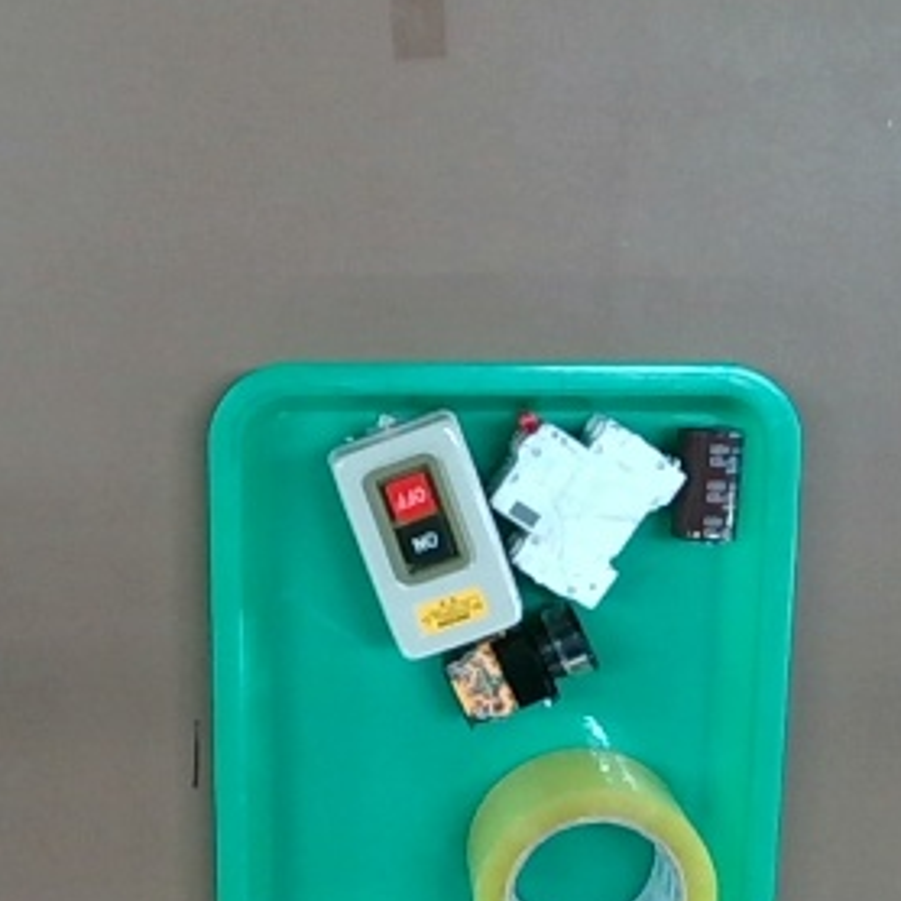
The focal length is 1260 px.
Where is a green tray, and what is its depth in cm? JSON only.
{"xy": [354, 772], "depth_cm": 61.2}
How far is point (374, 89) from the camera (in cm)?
55.8
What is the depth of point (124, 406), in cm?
58.5
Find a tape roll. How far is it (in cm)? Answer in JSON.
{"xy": [572, 789], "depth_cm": 57.0}
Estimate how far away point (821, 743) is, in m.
0.607
